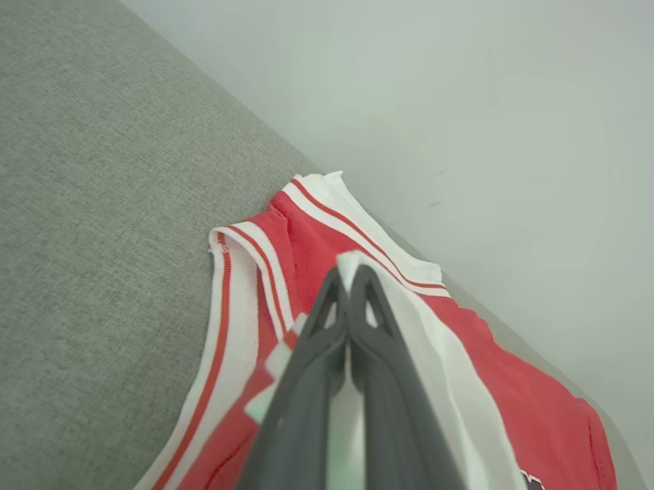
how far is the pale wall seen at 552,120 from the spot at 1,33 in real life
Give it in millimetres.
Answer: about 492 mm
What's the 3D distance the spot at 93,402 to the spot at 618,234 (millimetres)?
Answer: about 626 mm
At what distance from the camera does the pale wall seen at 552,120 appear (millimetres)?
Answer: about 447 mm
